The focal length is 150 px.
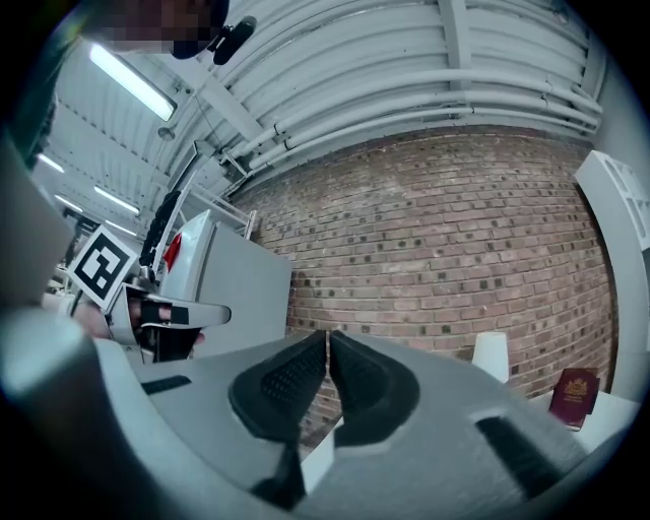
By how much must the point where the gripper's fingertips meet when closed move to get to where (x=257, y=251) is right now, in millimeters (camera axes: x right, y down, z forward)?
(-309, -75, 569)

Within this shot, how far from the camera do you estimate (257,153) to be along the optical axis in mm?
1322

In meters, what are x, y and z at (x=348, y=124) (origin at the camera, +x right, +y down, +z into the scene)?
(0.172, -0.985, 0.937)

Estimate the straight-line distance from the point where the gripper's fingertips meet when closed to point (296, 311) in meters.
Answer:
0.833

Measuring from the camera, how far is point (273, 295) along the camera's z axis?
0.745 metres

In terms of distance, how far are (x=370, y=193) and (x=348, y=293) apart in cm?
62.1

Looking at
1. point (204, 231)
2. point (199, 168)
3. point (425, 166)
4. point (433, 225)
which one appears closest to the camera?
point (204, 231)

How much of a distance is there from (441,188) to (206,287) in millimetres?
1204

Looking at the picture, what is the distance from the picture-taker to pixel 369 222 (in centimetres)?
85.0

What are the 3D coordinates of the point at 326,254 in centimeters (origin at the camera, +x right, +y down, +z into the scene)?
(0.4, -1.0, 90.9)

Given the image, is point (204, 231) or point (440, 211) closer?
point (204, 231)

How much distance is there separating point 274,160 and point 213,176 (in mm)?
902

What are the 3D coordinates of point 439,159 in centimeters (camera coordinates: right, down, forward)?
(73.3, -62.3, 76.5)

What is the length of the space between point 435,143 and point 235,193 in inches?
85.83

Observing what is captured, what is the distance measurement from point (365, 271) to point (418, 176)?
2.234ft

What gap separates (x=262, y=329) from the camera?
64.6cm

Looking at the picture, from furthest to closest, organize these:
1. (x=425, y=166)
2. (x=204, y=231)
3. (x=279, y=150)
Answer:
(x=279, y=150), (x=425, y=166), (x=204, y=231)

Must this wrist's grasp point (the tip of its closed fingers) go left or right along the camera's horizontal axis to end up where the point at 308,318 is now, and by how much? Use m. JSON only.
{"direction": "left", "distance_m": 0.092}

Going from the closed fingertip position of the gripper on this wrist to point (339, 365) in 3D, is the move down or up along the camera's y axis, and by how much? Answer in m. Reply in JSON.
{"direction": "down", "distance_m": 0.024}

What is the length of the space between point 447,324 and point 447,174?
83.7 cm

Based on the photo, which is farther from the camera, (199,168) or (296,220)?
(199,168)

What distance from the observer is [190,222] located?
0.514 metres

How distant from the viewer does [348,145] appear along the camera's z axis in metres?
1.166

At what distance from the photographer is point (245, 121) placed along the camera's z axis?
3.577 feet

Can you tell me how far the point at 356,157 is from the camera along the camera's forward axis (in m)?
1.070

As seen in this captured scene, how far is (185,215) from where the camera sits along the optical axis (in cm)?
91.3

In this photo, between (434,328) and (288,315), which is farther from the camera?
(288,315)
